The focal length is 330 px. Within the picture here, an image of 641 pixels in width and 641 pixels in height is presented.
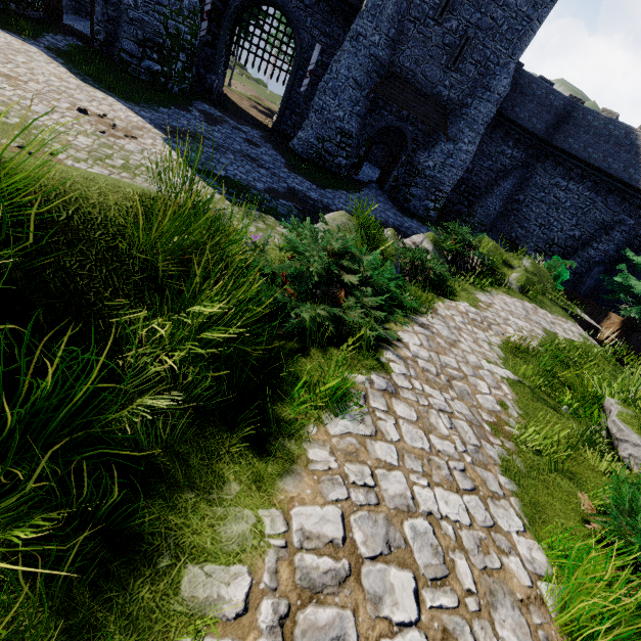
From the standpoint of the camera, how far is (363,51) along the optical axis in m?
19.2

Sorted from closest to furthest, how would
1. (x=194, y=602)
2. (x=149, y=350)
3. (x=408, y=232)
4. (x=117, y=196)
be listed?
(x=194, y=602) < (x=149, y=350) < (x=117, y=196) < (x=408, y=232)

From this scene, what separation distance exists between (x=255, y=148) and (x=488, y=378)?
1845 cm

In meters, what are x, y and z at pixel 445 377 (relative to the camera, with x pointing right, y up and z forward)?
(1.90, -0.87, 4.99)

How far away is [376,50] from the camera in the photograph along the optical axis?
63.2 feet

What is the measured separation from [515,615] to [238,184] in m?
13.8

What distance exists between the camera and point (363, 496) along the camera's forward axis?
8.04ft

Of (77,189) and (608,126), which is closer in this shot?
(77,189)

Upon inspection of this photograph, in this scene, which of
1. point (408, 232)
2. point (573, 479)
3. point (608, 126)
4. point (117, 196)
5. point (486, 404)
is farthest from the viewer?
point (608, 126)

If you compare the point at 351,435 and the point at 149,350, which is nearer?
the point at 149,350

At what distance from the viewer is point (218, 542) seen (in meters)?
1.95

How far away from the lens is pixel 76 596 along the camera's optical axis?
1527 mm

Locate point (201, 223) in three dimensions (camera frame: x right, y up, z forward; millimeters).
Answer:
(-1089, 890, 2998)

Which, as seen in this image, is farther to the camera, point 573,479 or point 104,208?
point 573,479

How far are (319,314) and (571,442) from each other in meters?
4.23

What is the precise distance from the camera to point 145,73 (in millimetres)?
18932

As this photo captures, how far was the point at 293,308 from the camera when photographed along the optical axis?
13.5 ft

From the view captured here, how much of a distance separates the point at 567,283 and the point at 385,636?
2727 centimetres

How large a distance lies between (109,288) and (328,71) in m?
23.8

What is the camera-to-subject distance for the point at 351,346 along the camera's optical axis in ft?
14.0

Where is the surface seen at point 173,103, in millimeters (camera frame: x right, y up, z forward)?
(-8268, 12154, 18343)

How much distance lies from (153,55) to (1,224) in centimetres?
2325

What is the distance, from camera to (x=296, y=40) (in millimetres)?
21530
